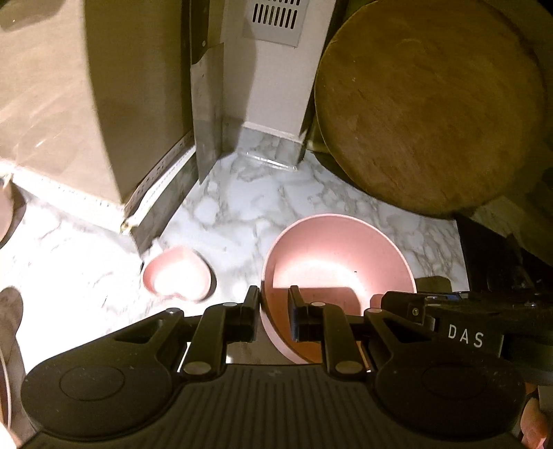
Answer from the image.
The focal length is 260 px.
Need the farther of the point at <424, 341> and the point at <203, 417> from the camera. point at <424, 341>
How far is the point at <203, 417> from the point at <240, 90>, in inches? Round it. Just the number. 16
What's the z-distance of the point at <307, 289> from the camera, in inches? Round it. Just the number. 8
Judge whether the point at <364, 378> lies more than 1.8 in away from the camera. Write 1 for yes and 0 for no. 1
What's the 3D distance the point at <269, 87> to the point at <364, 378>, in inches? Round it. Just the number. 15
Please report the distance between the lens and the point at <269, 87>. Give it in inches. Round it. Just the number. 14
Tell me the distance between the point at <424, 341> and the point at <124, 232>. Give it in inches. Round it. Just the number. 11
